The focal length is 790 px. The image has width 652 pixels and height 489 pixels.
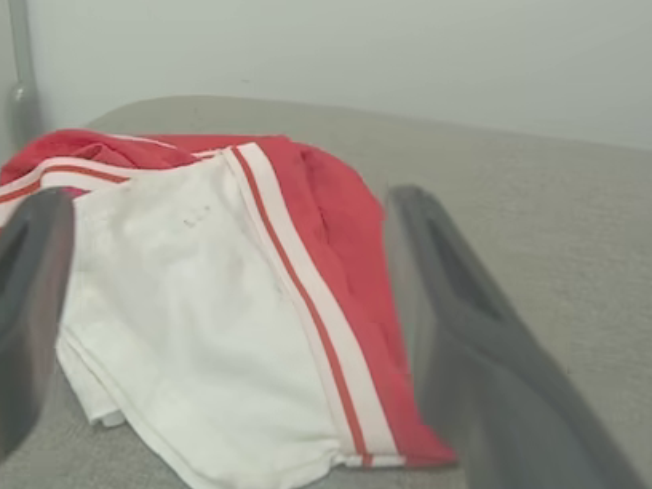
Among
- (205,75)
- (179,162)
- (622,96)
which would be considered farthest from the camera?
(205,75)

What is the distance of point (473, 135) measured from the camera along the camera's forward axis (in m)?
0.548

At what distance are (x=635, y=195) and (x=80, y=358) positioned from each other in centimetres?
33.0

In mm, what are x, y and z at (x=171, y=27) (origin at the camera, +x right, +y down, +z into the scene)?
(-166, -232, 810)

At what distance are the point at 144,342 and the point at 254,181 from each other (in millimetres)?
94

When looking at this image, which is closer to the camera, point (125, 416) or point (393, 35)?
point (125, 416)

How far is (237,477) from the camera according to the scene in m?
0.278

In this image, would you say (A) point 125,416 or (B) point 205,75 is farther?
(B) point 205,75

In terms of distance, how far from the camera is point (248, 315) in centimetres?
31.1

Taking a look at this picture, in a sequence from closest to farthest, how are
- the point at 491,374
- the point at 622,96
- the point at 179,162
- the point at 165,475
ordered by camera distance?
the point at 491,374 < the point at 165,475 < the point at 179,162 < the point at 622,96

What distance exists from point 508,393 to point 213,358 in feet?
0.783

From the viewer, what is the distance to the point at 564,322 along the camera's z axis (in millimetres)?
357

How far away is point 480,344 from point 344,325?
236 mm

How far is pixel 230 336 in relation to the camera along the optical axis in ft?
1.004

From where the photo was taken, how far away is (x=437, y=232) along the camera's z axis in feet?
0.310

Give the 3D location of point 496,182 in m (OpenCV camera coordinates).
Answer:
(0.100, -0.038, 0.476)

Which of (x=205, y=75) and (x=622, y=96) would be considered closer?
(x=622, y=96)

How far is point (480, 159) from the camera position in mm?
508

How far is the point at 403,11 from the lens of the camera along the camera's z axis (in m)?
0.735

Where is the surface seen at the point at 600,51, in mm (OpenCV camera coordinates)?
(244, -173, 706)

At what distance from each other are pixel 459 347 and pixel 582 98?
705mm

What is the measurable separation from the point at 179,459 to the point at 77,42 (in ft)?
2.240

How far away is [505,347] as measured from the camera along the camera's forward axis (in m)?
0.078
